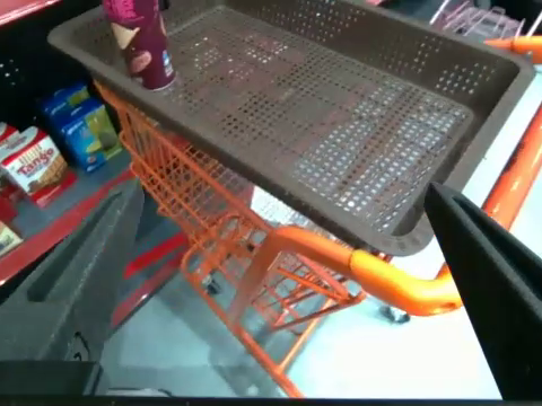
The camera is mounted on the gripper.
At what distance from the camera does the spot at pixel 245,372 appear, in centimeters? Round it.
101 centimeters
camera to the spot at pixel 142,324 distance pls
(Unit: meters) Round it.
1.06 meters
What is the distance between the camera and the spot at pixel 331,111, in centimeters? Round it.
52 centimeters
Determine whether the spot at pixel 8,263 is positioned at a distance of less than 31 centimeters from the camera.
no
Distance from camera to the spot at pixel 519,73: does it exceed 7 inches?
yes
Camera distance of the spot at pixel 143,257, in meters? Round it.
1.11 meters
